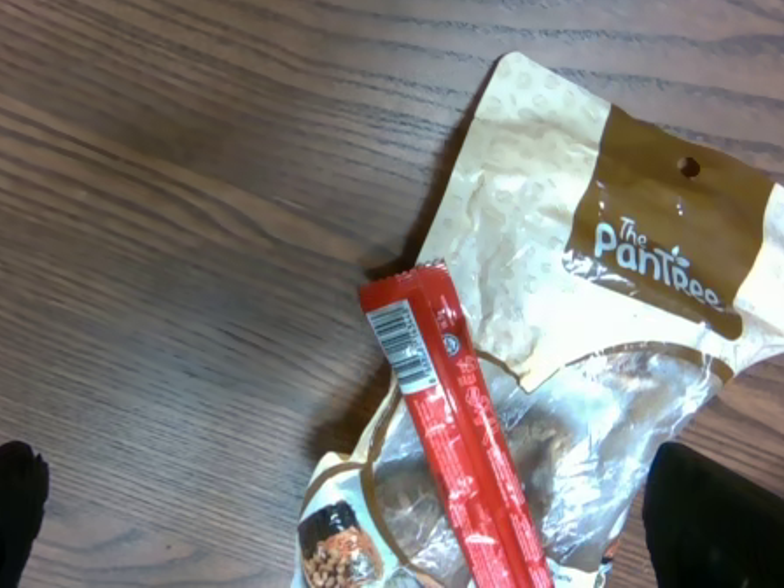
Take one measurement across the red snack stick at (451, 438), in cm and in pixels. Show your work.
Actual size ≈ 2.7 cm
Endpoints: (425, 447), (496, 423)
Apparent size = √((496 - 425)² + (447 - 423)²) = 75 px
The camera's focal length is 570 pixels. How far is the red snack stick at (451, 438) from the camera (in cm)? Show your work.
Distance = focal length · actual size / apparent size = 570 · 2.7 / 75 = 20.5 cm
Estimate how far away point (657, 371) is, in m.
0.201
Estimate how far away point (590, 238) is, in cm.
19.2
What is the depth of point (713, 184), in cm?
20.1
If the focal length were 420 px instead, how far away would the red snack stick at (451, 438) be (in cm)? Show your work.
Distance = focal length · actual size / apparent size = 420 · 2.7 / 75 = 15.1 cm
